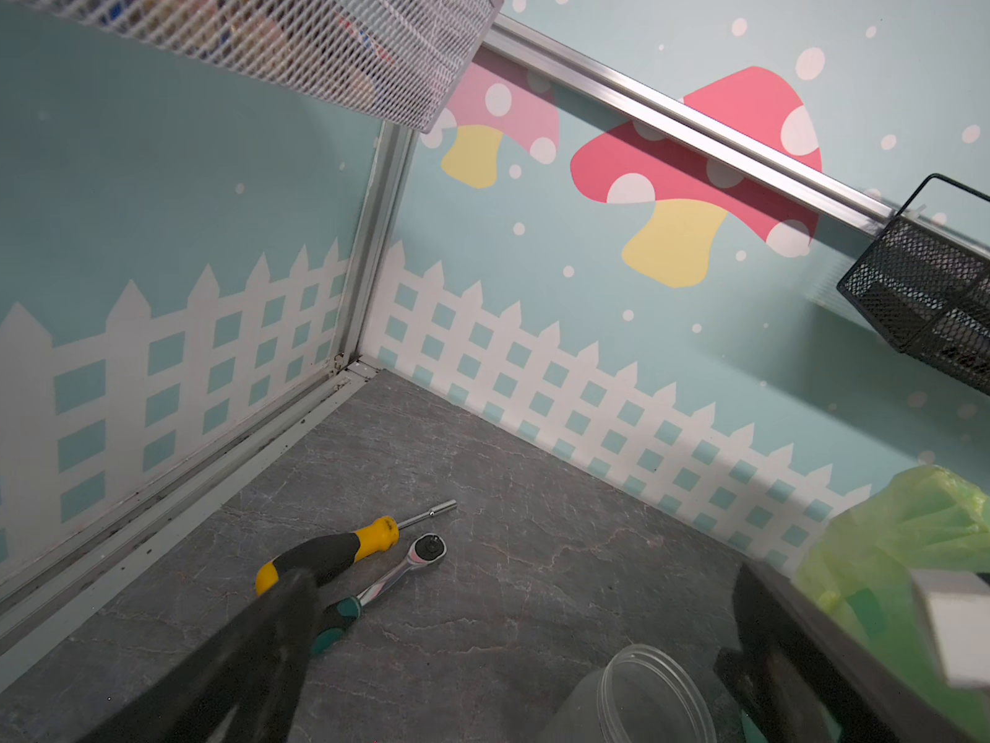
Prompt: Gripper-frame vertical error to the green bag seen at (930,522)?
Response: down by 4.7 inches

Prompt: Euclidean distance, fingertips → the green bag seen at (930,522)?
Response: 12.6 inches

